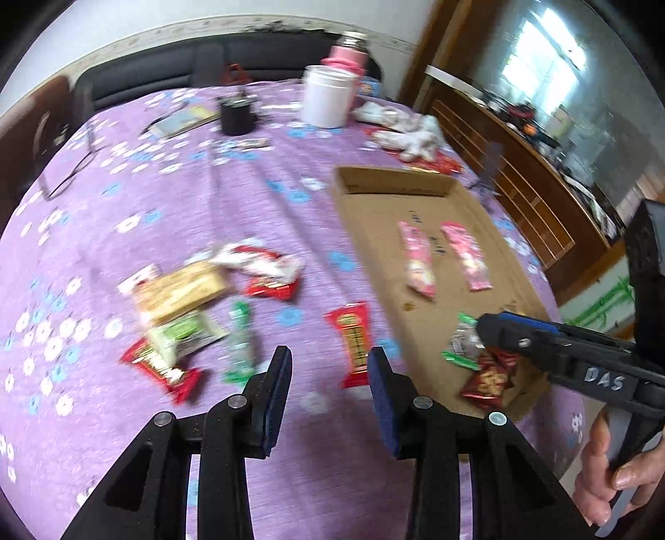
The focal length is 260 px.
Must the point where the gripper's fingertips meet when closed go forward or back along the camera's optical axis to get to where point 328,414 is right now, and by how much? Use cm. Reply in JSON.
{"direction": "forward", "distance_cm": 3.9}

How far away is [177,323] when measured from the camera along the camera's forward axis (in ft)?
0.53

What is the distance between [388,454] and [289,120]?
0.48 m

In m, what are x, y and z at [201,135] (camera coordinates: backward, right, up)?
(-0.316, -0.201, 0.239)

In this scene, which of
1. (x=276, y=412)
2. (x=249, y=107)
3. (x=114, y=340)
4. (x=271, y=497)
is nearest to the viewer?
(x=276, y=412)

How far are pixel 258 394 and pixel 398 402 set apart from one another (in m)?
0.05

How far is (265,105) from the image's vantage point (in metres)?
0.39

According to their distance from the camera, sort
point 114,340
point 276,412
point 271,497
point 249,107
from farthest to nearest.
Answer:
point 249,107
point 114,340
point 271,497
point 276,412

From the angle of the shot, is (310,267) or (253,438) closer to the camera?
(253,438)

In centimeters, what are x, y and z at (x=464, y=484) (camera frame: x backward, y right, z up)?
(-14.7, 11.8, -17.2)

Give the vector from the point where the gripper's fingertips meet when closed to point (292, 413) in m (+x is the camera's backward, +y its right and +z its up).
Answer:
(-0.034, -0.026, -0.057)

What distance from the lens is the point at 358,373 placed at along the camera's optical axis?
0.596ft

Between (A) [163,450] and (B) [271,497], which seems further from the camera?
(B) [271,497]

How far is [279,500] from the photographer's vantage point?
0.13 m

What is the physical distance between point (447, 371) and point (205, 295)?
21.5cm

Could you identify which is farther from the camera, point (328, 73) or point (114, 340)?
point (328, 73)

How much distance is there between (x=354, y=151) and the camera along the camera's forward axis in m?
0.36

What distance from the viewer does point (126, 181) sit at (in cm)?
23.8

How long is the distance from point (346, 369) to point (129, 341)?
18.0 centimetres

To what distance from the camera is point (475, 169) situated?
875 millimetres

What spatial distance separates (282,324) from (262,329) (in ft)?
0.06

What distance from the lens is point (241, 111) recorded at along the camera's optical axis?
0.30m

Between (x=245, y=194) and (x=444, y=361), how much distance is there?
26.5 centimetres

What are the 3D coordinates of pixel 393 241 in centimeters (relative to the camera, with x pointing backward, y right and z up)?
(-26.9, 7.1, 4.8)

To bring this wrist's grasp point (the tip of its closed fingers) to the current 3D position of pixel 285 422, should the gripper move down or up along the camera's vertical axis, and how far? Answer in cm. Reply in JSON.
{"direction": "down", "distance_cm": 6.2}

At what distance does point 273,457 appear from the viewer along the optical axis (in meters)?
0.14

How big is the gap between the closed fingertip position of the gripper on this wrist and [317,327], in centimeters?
7.4
